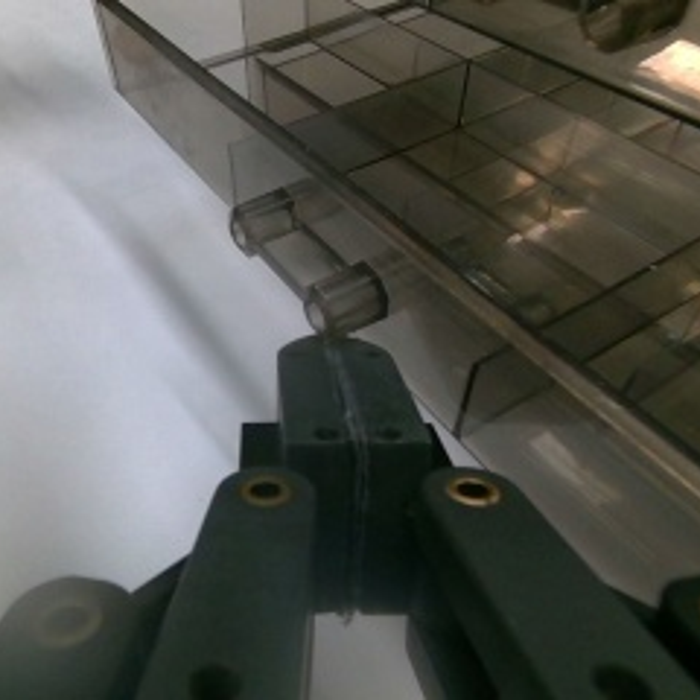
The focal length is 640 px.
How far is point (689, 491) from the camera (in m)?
0.065
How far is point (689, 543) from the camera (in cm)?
6.8
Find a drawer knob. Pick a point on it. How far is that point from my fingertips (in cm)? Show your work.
Where the fingertips would meet: at (323, 386), depth ≈ 11.2 cm
Drawer knob: at (345, 298), depth ≈ 9.9 cm
Ahead = object depth - fingertip depth = 9.9 - 11.2 = -1.3 cm
Right of the fingertips ≈ 0.2 cm
Down from the fingertips ≈ -1.4 cm
Straight-line distance = √(ahead² + right² + down²) = √((-1.3)² + 0.2² + (-1.4)²) = 1.9 cm
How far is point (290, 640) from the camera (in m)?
0.051
